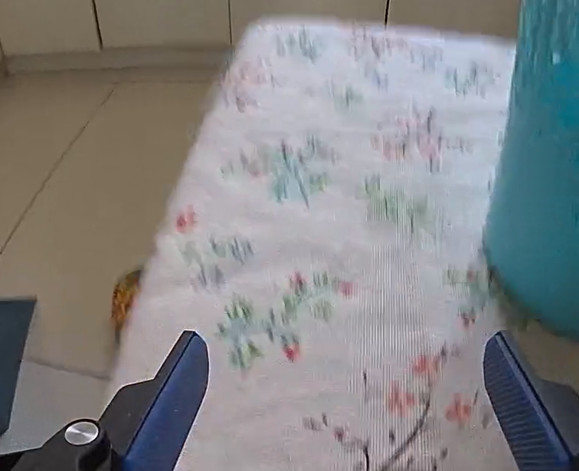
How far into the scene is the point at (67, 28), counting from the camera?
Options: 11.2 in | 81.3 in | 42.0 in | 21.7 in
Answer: 42.0 in
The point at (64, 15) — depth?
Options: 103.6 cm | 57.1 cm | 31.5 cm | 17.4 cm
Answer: 103.6 cm
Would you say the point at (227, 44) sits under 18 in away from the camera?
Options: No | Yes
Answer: No
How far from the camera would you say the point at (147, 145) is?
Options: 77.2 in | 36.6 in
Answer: 36.6 in
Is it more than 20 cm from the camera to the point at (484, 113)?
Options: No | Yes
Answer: Yes
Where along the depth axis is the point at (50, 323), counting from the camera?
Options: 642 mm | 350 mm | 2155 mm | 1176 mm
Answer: 642 mm
